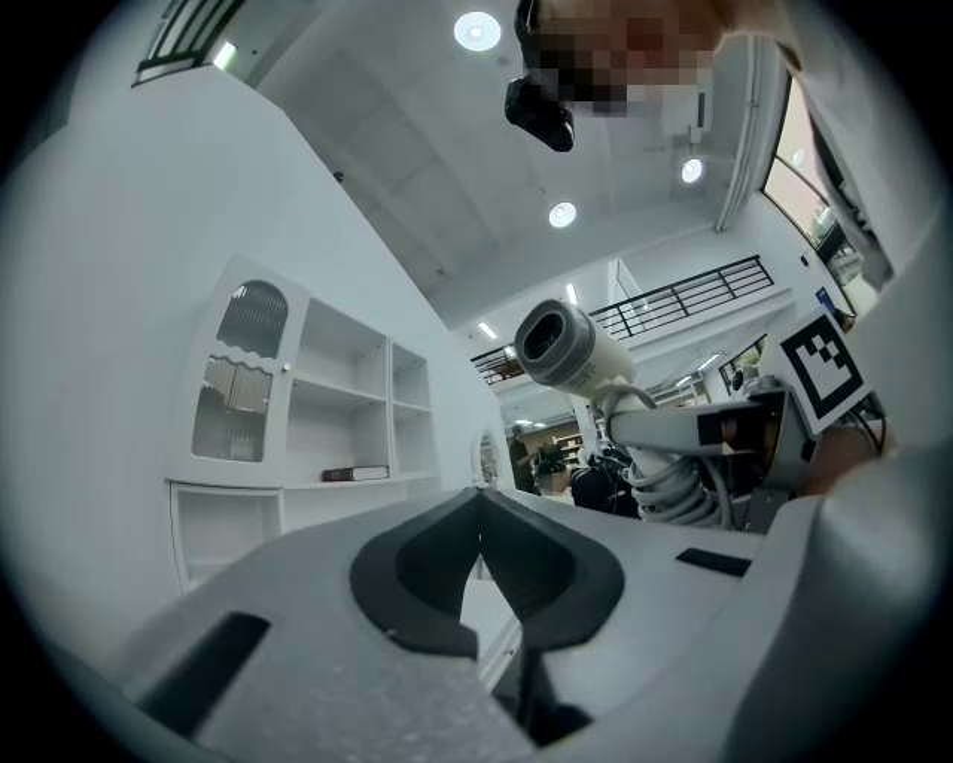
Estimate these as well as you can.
Quick check: width of the dryer near <566, 344> (cm)? Round it. Just the number.

9

How far away does the dryer near <566, 344> sit from the point where this was shot (cm)? Round it. Just the number.

16

